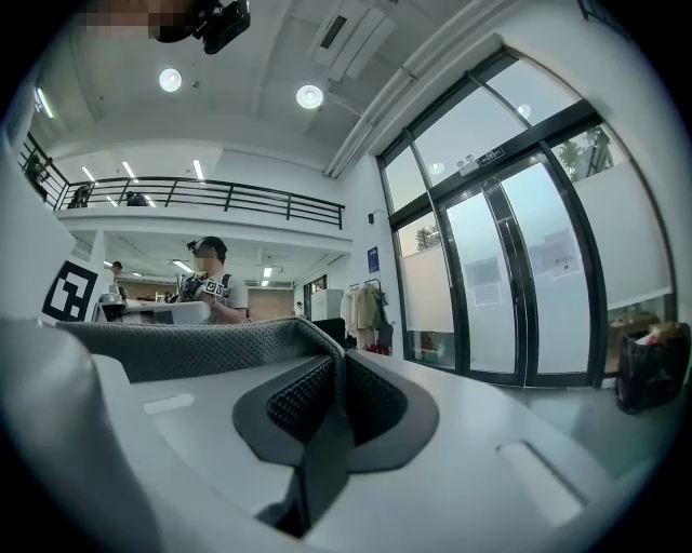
Operator: Out of the spot at pixel (x=438, y=260) and the spot at pixel (x=369, y=266), which is closer in?
Robot: the spot at pixel (x=438, y=260)
Operator: From the camera, how far is the spot at pixel (x=483, y=288) in meters?
Robot: 1.46 metres.
Operator: Is the spot at pixel (x=235, y=154) farther from the camera than the spot at pixel (x=473, y=320), or is it the other way around?
Robot: The spot at pixel (x=235, y=154) is deeper.
Operator: Give the 3D distance separating the spot at pixel (x=287, y=139) and the spot at pixel (x=369, y=266). [meters]
Robot: ~3.57 metres
